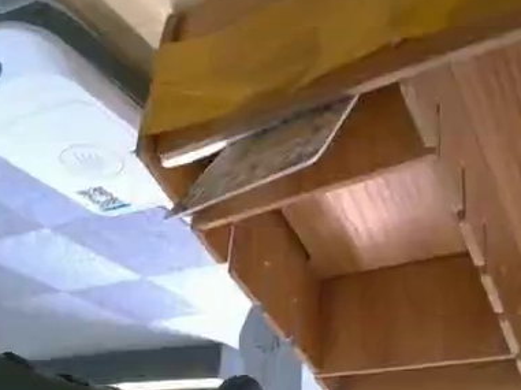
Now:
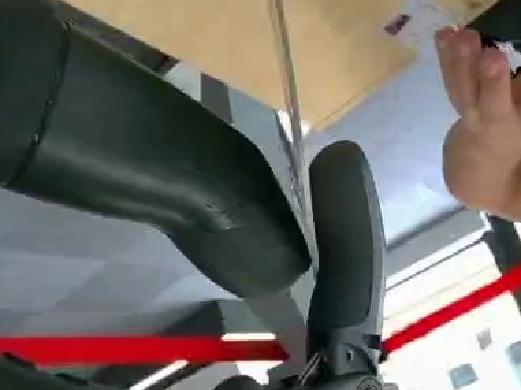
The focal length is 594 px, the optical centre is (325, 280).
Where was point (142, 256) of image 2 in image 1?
[176, 285]
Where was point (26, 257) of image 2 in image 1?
[73, 246]
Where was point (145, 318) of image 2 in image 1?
[151, 331]
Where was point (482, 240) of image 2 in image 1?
out of view
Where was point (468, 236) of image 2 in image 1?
hidden
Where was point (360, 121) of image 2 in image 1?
hidden
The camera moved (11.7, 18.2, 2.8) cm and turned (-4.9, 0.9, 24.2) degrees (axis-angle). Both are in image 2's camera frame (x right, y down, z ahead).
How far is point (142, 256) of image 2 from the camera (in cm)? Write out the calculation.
Same point in image 1: (176, 285)
Lens distortion: small
Corrected for the turn = (176, 285) rotated by (4.9, -0.9, -24.2) degrees = (171, 298)
Parallax in y = 298 - 256 = 42 px
Pixels from centre = 298 - 280 = 18 px
Depth = (focal length · move down - pixels from centre · move ahead) / parallax = (594 · 18.2 - 18 · 2.8) / 42 = (10810.8 - 50.4) / 42 = 10760.4 / 42 = 256.2 cm
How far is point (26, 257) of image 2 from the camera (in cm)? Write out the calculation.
Same point in image 1: (73, 246)
Lens distortion: small
Corrected for the turn = (73, 246) rotated by (4.9, -0.9, -24.2) degrees = (60, 305)
Parallax in y = 305 - 257 = 48 px
Pixels from centre = 305 - 280 = 25 px
Depth = (focal length · move down - pixels from centre · move ahead) / parallax = (594 · 18.2 - 25 · 2.8) / 48 = (10810.8 - 70) / 48 = 10740.8 / 48 = 223.8 cm
